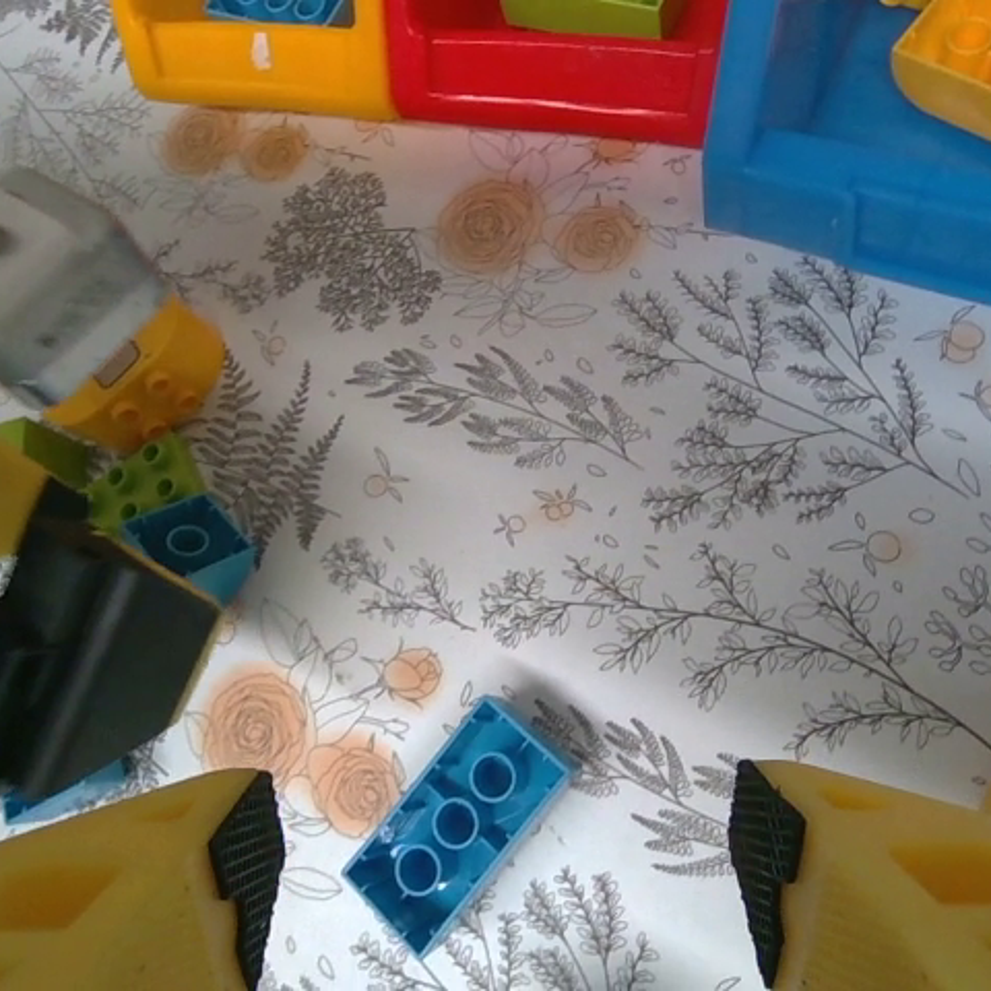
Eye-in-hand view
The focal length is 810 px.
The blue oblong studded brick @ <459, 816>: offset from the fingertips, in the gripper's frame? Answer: left: 0.4 inches, down: 4.0 inches, forward: 3.7 inches
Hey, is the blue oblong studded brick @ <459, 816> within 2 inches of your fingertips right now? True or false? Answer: false
